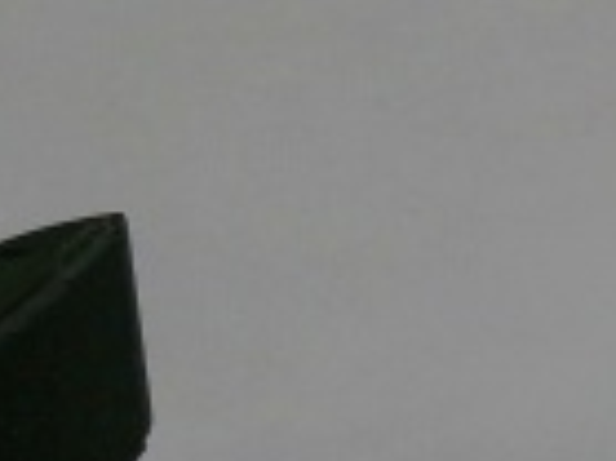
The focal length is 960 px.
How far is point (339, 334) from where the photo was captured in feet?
0.740

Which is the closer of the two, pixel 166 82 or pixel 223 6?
pixel 166 82

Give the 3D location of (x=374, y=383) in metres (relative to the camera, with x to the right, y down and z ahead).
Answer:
(0.015, 0.034, 0.215)

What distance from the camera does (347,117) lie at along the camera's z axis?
283mm

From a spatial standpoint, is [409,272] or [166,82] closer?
[409,272]

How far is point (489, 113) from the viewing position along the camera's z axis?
0.926 ft

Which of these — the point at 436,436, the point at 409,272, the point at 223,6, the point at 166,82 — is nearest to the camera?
the point at 436,436

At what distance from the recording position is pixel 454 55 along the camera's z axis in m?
0.303

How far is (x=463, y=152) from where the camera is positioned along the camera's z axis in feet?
0.888

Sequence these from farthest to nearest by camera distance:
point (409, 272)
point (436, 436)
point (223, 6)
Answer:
point (223, 6) → point (409, 272) → point (436, 436)

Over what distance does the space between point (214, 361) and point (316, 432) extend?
0.030 m

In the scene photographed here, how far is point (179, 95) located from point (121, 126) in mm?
20

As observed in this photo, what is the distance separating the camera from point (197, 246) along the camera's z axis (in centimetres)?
24.8

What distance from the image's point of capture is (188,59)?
0.304m

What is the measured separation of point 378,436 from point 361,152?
9.3 cm

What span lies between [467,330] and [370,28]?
0.128 meters

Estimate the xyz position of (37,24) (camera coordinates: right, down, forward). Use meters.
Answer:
(-0.080, -0.063, 0.319)

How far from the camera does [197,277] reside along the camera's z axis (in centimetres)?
24.1

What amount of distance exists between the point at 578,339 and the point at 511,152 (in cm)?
6.9

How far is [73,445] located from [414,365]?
0.140 meters

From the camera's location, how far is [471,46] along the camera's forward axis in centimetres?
30.7

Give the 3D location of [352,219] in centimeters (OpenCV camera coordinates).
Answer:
(1.2, -0.3, 25.3)
